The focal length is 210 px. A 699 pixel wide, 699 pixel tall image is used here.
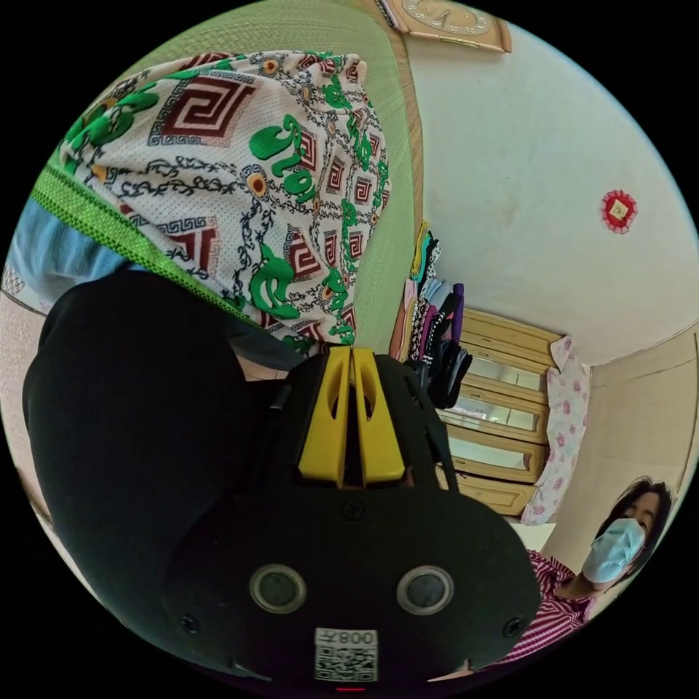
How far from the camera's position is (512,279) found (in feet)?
4.424

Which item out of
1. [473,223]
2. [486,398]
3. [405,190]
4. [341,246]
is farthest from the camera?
[486,398]

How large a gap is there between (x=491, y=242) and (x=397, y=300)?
95.6 cm

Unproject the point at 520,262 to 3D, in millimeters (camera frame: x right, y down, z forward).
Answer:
(1278, -702, 1154)

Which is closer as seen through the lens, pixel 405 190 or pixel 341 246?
pixel 341 246

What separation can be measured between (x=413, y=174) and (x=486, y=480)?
7.793 feet

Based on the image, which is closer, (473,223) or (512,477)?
(473,223)

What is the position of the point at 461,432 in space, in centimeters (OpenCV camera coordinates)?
(104.4, 74.6, 172.8)

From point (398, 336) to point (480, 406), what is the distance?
145.5cm

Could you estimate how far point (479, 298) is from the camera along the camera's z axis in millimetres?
1796

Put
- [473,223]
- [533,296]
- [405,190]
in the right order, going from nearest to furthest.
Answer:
[405,190] → [473,223] → [533,296]

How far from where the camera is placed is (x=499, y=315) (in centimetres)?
190.3

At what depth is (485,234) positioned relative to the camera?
1.094 meters

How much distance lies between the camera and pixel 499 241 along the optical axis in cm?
109.0

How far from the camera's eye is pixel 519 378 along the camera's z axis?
1699mm

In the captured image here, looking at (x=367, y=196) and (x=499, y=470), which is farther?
(x=499, y=470)

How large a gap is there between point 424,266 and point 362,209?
990 mm

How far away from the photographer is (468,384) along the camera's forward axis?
1819 millimetres

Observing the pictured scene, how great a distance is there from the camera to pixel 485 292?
167.0 cm

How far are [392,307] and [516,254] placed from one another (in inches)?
46.28

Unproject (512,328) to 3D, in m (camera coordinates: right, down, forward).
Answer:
(1.702, -0.282, 1.786)

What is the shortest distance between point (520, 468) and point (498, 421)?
562mm

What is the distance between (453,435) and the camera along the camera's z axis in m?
1.747
